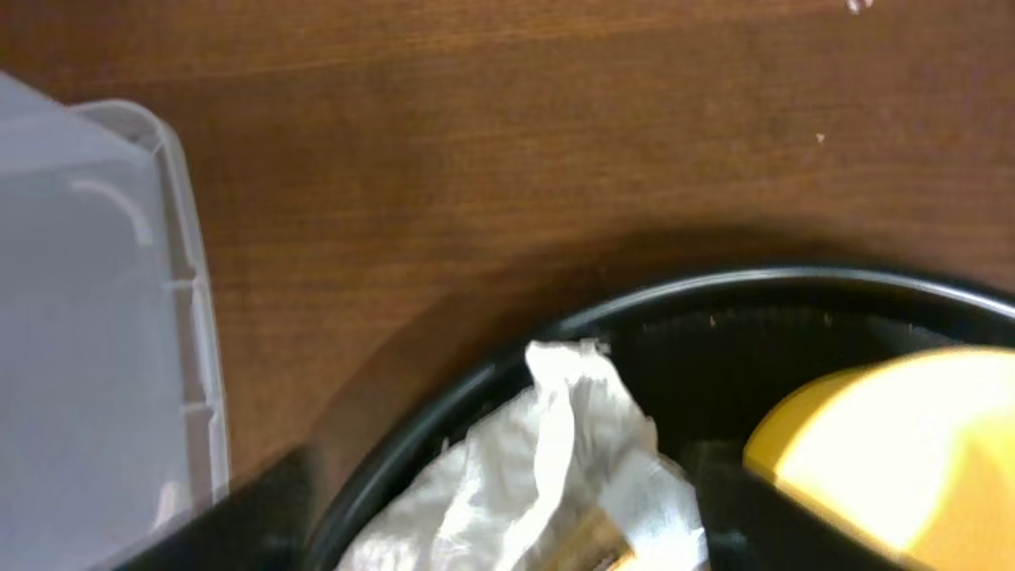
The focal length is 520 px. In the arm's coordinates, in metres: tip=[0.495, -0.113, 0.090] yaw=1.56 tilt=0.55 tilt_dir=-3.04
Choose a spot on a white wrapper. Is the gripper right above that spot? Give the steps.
White wrapper: pixel (540, 467)
Going straight down, the gripper lands at: (519, 416)
Offset right in the image: about 0.006 m
Offset up in the image: about -0.015 m
Image right, in the arm's axes = (cos(yaw), sin(yaw)) = (cos(1.56), sin(1.56)) = (0.011, 1.000)
Image up, in the arm's axes = (-sin(yaw), cos(yaw)) = (-1.000, 0.011)
Move = offset right * image right + offset up * image up = 0.006 * (0.011, 1.000) + (-0.015) * (-1.000, 0.011) = (0.015, 0.006) m
New position = tip + move = (0.495, -0.113) + (0.015, 0.006) = (0.510, -0.107) m
Length of the move = sqrt(0.015^2 + 0.006^2) = 0.016 m
Lined up (within 0.02 m)? 0.016 < 0.02, so yes
